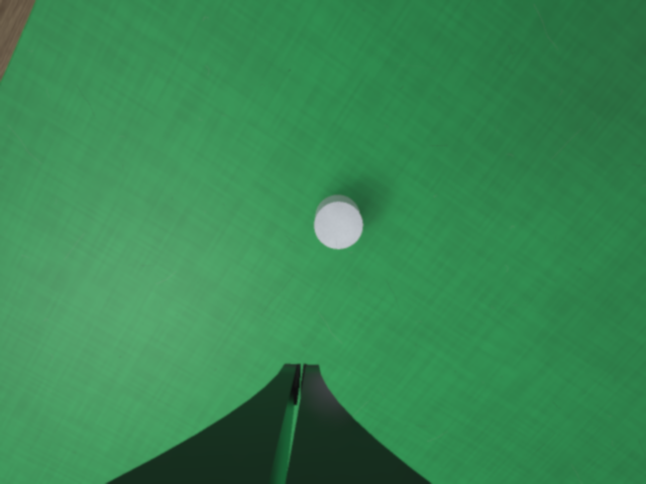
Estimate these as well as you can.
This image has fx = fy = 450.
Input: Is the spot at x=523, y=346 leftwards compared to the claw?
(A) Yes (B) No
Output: (B) No
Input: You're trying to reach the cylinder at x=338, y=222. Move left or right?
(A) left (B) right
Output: (B) right
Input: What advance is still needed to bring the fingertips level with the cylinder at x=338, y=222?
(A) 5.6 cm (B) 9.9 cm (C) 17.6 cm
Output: (B) 9.9 cm
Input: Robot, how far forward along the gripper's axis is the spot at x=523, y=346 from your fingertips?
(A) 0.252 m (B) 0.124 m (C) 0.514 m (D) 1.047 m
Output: (B) 0.124 m
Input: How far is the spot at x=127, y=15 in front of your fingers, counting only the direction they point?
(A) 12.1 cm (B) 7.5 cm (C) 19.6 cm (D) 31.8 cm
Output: (A) 12.1 cm
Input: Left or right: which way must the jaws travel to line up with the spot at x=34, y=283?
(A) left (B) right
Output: (A) left
